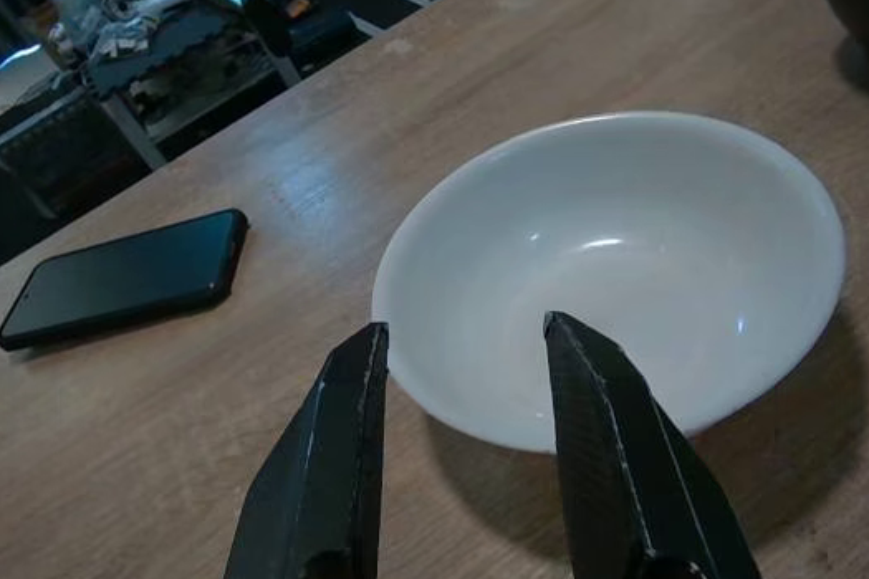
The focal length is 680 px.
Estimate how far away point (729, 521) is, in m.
0.071
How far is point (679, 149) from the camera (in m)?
0.257
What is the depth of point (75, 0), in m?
1.647
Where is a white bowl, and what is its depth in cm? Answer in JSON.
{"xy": [674, 230], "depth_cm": 26.4}
